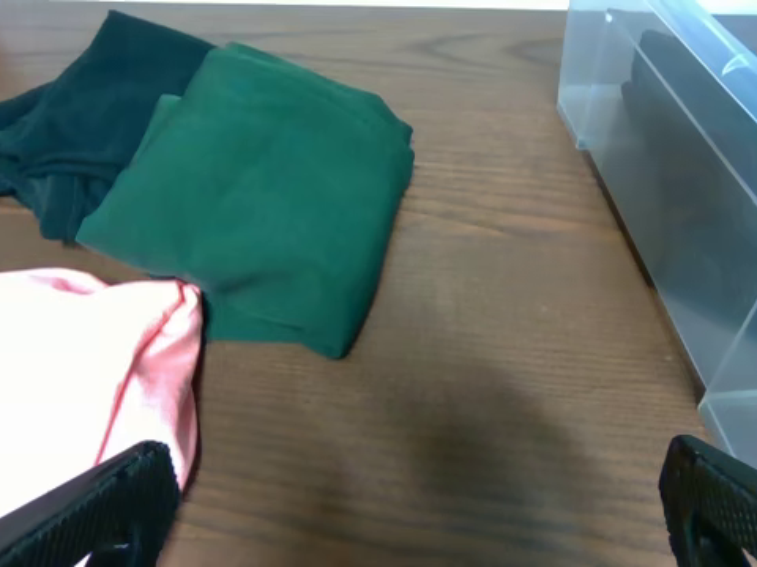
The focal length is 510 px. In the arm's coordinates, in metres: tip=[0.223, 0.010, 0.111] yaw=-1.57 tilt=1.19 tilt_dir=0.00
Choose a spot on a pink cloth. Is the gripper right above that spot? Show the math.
Pink cloth: pixel (46, 355)
Going straight down, the gripper lands: below the image
Error right in the image ≈ -0.141 m
Error up in the image ≈ 0.075 m
Image right, in the arm's axes = (cos(yaw), sin(yaw)) = (cos(-1.57), sin(-1.57)) = (0.001, -1.000)
Image up, in the arm's axes = (-sin(yaw), cos(yaw)) = (1.000, 0.001)
Move = error right × image right + error up × image up = -0.141 × (0.001, -1.000) + 0.075 × (1.000, 0.001) = (0.075, 0.141) m
New position = tip + move = (0.223, 0.010) + (0.075, 0.141) = (0.298, 0.151) m
Distance to move = √(0.075² + 0.141²) = 0.160 m
Lined up (within 0.02 m)? 0.160 ≥ 0.02, so no
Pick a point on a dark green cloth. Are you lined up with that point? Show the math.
Dark green cloth: pixel (249, 207)
Going straight down, the gripper lands: below the image
Error right in the image ≈ -0.072 m
Error up in the image ≈ 0.147 m
Image right, in the arm's axes = (cos(yaw), sin(yaw)) = (cos(-1.57), sin(-1.57)) = (0.001, -1.000)
Image up, in the arm's axes = (-sin(yaw), cos(yaw)) = (1.000, 0.001)
Move = error right × image right + error up × image up = -0.072 × (0.001, -1.000) + 0.147 × (1.000, 0.001) = (0.147, 0.072) m
New position = tip + move = (0.223, 0.010) + (0.147, 0.072) = (0.370, 0.082) m
Distance to move = √(0.147² + 0.072²) = 0.164 m
Lined up (within 0.02 m)? 0.164 ≥ 0.02, so no
